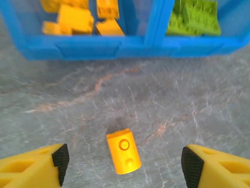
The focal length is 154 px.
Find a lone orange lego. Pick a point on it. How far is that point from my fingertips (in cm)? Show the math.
Where the fingertips would meet: at (125, 151), depth ≈ 9.4 cm
Lone orange lego: at (123, 151), depth ≈ 18.2 cm
Ahead = object depth − fingertip depth = 18.2 − 9.4 = 8.8 cm
Right of the fingertips ≈ -0.1 cm
Down from the fingertips ≈ 3.3 cm
Total distance = √(ahead² + right² + down²) = √(8.8² + (-0.1)² + 3.3²) = 9.4 cm
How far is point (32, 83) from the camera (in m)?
0.205
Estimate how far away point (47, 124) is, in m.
0.198
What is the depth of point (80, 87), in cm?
21.7
